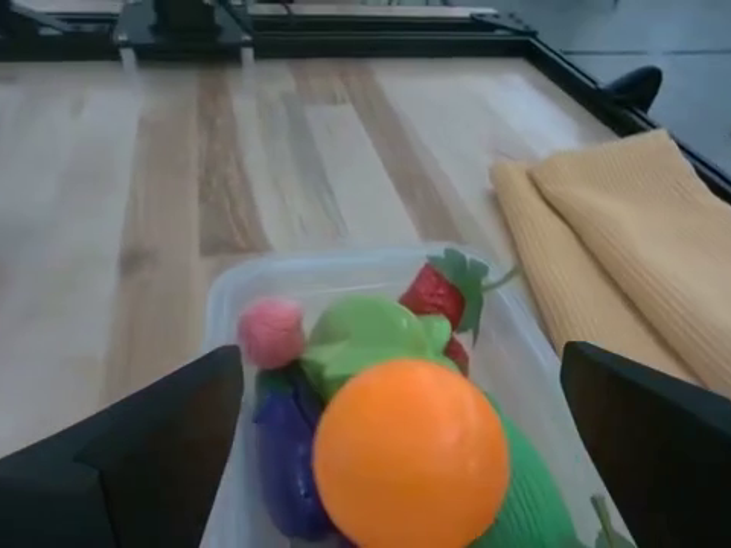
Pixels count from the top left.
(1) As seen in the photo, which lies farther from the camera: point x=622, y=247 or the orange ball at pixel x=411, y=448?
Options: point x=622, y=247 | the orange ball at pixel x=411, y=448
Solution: point x=622, y=247
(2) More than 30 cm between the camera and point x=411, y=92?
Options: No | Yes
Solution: Yes
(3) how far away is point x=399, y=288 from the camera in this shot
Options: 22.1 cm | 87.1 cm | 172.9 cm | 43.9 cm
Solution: 22.1 cm
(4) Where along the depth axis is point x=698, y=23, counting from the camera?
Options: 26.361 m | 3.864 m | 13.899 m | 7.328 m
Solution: 3.864 m
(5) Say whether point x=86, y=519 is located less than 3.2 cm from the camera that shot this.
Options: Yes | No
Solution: No
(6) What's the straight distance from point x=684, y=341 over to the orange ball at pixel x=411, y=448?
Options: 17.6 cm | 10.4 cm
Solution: 17.6 cm
